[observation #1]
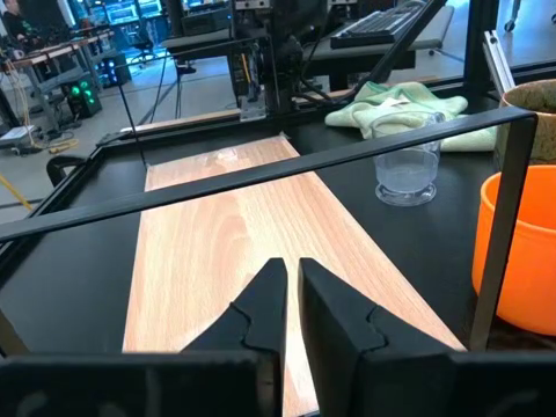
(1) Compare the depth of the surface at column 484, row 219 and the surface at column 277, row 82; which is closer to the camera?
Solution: surface at column 484, row 219
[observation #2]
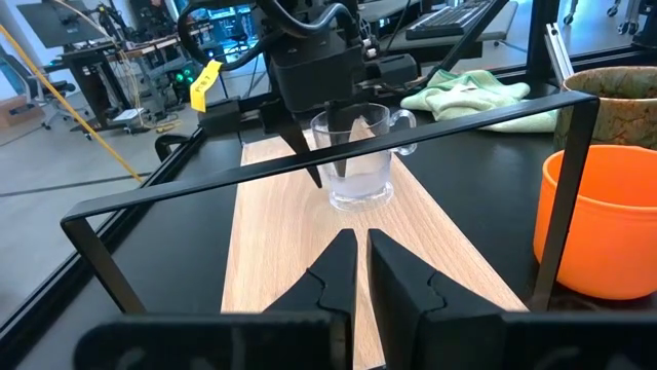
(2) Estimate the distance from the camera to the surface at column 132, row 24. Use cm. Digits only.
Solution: 376.7
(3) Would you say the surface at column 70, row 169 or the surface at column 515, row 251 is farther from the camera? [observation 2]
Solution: surface at column 70, row 169
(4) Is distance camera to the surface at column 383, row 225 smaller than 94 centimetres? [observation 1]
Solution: Yes
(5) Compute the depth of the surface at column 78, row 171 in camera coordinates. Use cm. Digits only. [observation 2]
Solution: 330.8
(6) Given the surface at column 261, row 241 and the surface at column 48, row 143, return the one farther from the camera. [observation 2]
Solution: surface at column 48, row 143
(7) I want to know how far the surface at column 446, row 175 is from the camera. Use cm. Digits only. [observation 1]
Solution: 46.3
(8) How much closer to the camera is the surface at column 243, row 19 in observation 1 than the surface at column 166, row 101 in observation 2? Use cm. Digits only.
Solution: 383.7
